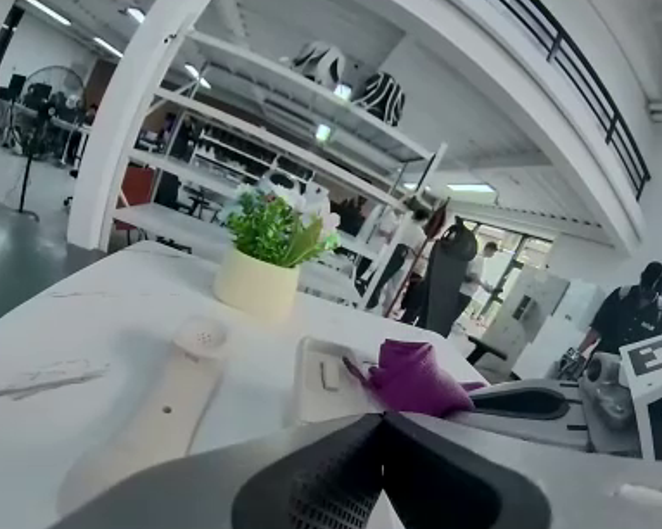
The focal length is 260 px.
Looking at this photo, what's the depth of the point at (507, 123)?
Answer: 7.0ft
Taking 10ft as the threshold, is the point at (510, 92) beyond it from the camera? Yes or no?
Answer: no
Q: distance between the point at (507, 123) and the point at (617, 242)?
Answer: 7.1ft
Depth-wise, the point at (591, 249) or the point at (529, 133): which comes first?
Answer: the point at (529, 133)
